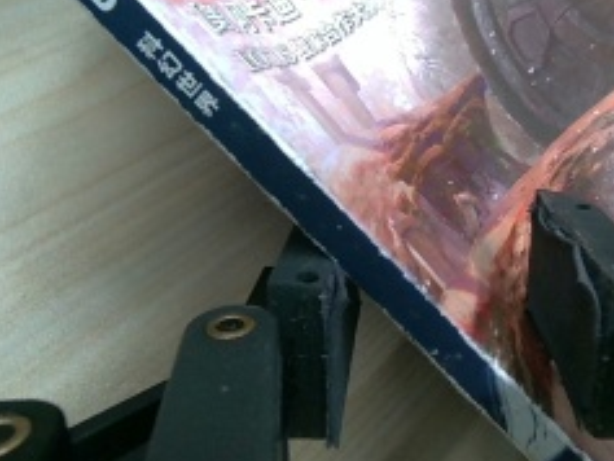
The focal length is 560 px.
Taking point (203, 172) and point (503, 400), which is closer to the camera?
point (503, 400)

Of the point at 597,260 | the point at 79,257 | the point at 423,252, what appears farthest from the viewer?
the point at 79,257

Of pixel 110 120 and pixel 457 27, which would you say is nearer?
pixel 457 27

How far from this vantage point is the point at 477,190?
0.387 feet

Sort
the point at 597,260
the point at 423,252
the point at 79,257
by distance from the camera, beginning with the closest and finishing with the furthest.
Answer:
the point at 597,260, the point at 423,252, the point at 79,257

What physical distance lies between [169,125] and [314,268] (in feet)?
0.308

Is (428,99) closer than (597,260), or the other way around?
(597,260)

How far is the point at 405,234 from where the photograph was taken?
10.7cm

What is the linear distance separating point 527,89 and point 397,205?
4.3cm

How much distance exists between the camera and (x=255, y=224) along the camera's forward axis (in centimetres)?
15.0

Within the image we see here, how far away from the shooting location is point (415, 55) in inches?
4.51

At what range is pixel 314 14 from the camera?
10.9 cm

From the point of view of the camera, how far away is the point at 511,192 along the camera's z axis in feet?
0.394

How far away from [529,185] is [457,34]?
0.037 metres

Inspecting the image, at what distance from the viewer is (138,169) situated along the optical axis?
150 millimetres

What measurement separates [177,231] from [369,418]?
2.54 inches

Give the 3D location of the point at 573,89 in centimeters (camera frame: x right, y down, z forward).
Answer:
(6.2, -3.3, 12.1)

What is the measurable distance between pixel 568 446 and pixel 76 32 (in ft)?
0.521

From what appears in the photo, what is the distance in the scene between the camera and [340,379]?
8.5cm

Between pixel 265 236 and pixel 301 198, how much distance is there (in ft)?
0.193

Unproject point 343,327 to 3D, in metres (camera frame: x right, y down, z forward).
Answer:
(0.006, 0.014, 0.085)

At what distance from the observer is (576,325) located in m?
0.077

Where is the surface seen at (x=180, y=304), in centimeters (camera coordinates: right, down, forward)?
(-2.8, 1.7, 13.6)
